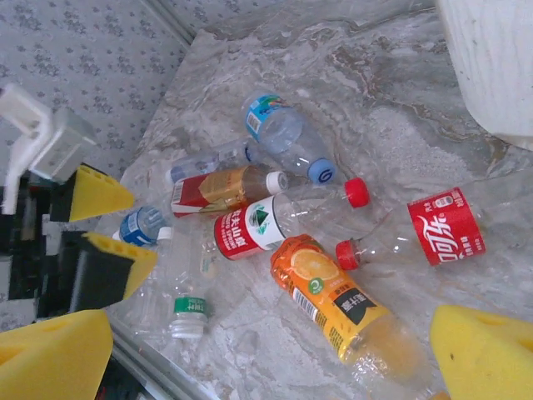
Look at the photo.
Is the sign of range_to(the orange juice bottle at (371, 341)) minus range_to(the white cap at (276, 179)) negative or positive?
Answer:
negative
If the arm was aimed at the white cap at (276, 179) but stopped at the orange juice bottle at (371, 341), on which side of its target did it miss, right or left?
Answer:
right
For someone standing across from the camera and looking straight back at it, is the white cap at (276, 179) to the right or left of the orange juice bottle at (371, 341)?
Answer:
right
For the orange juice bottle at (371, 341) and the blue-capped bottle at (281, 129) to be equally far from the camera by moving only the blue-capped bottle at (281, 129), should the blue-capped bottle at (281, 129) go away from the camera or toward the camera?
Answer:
toward the camera
